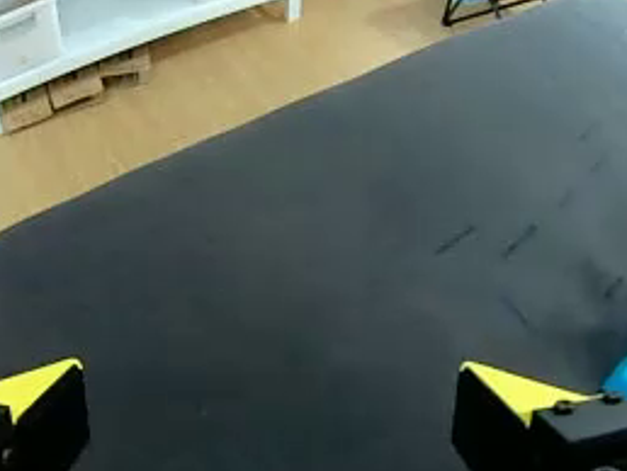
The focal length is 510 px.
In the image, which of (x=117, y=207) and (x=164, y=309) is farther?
(x=117, y=207)

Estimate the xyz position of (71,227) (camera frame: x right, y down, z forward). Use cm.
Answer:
(-18.0, -0.4, 35.2)

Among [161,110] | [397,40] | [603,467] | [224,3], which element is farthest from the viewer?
[397,40]

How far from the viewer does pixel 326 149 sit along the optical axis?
41.6 centimetres

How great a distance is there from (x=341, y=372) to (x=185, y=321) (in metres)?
0.105

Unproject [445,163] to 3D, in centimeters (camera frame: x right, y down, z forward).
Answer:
(11.2, -5.9, 41.9)

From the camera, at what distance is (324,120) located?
43.5 centimetres

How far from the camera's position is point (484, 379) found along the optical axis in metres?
0.099

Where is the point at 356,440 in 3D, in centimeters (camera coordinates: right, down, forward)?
(2.7, 12.4, 29.0)

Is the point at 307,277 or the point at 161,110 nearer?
the point at 307,277

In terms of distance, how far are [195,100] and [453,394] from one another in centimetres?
133.5

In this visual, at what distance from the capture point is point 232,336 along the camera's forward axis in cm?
32.1

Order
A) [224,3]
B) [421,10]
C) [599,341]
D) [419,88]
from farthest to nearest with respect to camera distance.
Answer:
[421,10], [224,3], [419,88], [599,341]

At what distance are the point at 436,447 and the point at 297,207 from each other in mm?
198

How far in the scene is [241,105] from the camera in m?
1.465

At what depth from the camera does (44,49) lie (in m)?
1.269

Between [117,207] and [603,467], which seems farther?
[117,207]

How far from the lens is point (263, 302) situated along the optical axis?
336 millimetres

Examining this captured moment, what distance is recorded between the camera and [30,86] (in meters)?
1.304

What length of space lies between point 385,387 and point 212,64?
145.6 cm

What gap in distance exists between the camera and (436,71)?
0.489m

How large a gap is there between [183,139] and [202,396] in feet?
3.863

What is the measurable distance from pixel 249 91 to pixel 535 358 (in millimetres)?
1336
